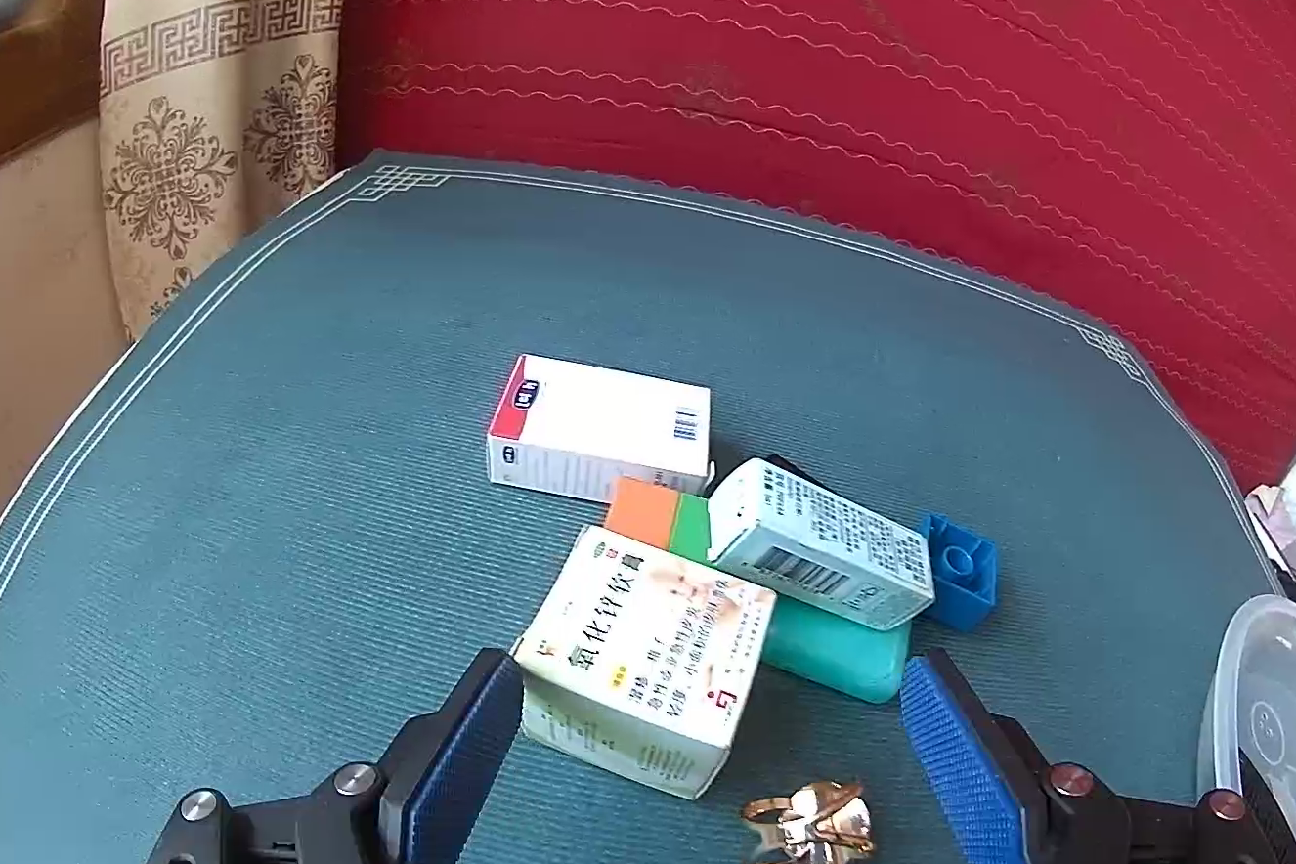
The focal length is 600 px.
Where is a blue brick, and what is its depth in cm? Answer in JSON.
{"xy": [958, 574], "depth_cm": 19.4}
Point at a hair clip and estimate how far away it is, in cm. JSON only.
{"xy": [811, 828], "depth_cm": 13.4}
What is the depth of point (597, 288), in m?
0.311
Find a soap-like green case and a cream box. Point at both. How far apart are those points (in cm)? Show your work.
Soap-like green case: pixel (836, 652), depth ≈ 17.0 cm
Cream box: pixel (645, 662), depth ≈ 12.3 cm
Offset across the image ≈ 5.2 cm
Depth offset = 17.0 - 12.3 = 4.7 cm
Distance = √(offset across the image² + depth offset²) = √(5.2² + 4.7²) = 7.0 cm
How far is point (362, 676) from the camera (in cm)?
14.3
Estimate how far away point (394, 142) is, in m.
0.460
